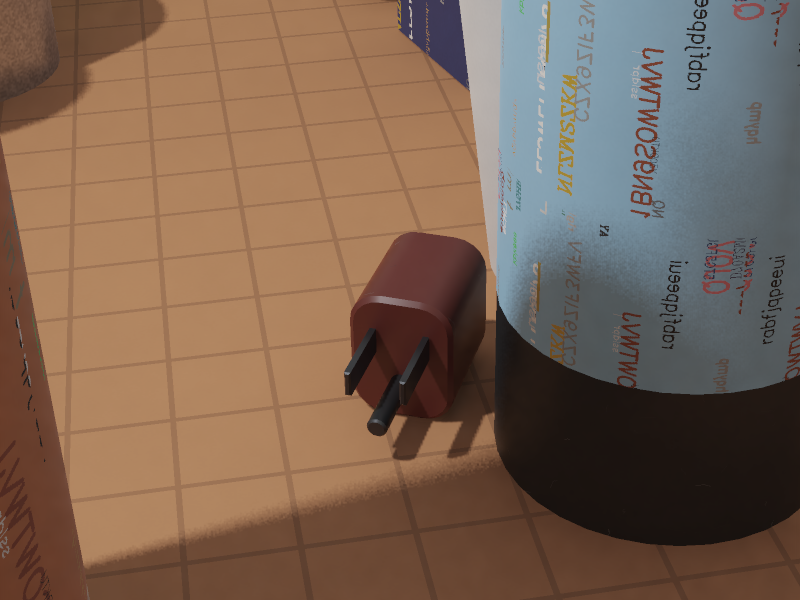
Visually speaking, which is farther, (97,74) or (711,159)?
(97,74)

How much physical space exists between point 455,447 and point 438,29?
0.211 metres

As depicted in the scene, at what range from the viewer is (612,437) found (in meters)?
0.292

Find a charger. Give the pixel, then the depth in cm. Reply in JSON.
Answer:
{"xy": [417, 328], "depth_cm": 32.6}

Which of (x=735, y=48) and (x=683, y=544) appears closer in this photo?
(x=735, y=48)

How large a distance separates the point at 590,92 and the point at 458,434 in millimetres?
108

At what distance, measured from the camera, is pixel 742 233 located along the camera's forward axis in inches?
10.29

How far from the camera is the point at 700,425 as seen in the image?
286 millimetres

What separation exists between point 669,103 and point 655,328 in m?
0.047

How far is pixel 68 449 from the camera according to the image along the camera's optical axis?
0.334 m

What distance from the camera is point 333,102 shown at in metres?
0.486

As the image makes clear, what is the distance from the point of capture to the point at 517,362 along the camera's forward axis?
30.4 cm

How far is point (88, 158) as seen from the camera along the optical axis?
17.93 inches

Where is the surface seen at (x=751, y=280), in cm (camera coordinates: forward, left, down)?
(26.7, -6.5, -0.4)

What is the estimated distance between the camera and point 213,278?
39.5 cm

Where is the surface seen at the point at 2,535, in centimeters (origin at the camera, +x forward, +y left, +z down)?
(19.8, 5.5, 3.2)

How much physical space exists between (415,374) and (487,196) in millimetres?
76

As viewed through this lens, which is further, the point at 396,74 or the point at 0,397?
the point at 396,74
